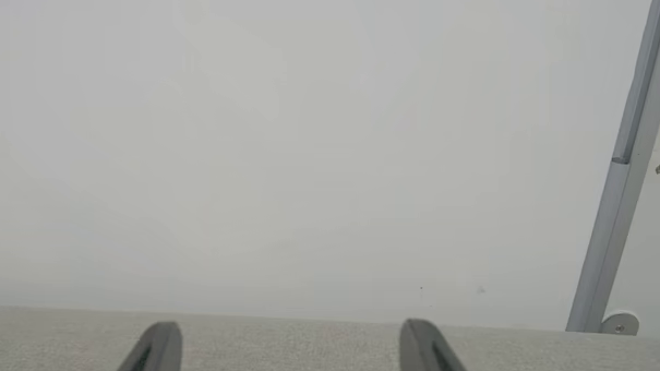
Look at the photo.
Operator: which one closer to camera, the slanted grey post located at [644, 92] or the point at [225, 328]?
Robot: The point at [225, 328]
Operator: Compute the depth of the point at [204, 256] in camera coordinates. A rough figure will do.
Robot: ~60 centimetres
Operator: Out of the point at [223, 347] and the pale wall located at [127, 68], which is closer in?
Robot: The point at [223, 347]
Operator: Say the depth of the point at [616, 49]. A rough figure will do.
Robot: ~53 centimetres
Operator: How far is the point at [352, 105] from me, looking through this camera? A rough figure will do.
Robot: ~55 centimetres
Operator: How far away does the point at [486, 198] sit from the point where this was shot? A rough figure will do.
Robot: ~58 centimetres
